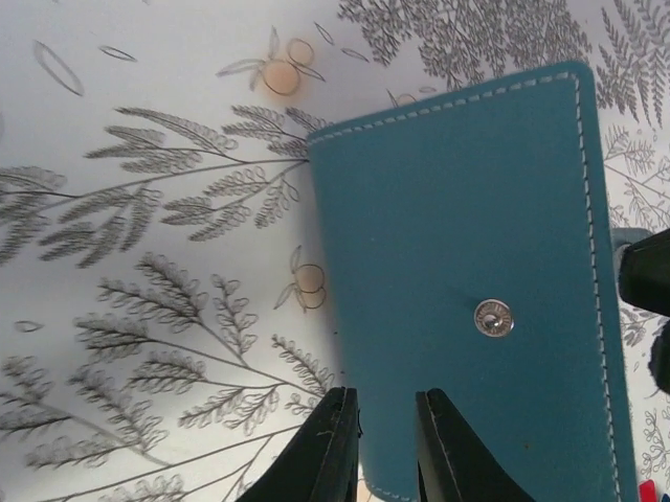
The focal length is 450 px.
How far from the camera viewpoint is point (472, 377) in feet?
0.34

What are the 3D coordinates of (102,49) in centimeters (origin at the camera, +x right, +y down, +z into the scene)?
(-5.7, -4.9, 11.6)

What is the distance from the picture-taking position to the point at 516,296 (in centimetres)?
9.5

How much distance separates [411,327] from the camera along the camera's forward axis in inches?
4.52

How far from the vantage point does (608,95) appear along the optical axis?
216mm

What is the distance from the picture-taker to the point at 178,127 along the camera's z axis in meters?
0.12

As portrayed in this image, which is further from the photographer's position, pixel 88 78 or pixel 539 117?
pixel 88 78

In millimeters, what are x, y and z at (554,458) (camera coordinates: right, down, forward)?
(48, 46, 94)

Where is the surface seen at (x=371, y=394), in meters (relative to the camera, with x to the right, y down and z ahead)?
(0.010, 0.041, 0.128)

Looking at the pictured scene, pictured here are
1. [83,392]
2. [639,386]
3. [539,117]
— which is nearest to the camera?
[539,117]

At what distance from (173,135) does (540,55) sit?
0.16 meters

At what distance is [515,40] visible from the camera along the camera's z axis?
0.607 feet

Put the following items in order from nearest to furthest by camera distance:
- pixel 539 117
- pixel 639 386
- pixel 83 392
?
pixel 539 117, pixel 83 392, pixel 639 386

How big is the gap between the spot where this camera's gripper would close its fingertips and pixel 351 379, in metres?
0.04

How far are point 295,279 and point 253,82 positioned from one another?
0.06 meters

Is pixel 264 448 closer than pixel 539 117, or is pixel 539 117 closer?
pixel 539 117

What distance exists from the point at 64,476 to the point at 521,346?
10.7 centimetres

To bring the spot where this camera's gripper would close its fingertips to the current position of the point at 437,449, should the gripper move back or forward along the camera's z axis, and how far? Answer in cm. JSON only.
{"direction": "back", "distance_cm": 2.7}

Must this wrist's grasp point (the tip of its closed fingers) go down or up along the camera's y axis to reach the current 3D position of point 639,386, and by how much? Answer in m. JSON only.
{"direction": "down", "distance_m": 0.036}

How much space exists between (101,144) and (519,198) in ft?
0.32

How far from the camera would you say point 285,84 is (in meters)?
0.14

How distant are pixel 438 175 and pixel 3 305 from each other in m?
0.10

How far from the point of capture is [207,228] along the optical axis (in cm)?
12.5

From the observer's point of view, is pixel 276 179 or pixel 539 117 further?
pixel 276 179

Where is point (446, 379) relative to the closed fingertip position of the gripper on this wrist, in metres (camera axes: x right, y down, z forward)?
(0.016, -0.003, 0.015)

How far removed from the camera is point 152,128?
0.394ft

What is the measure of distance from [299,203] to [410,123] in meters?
0.04
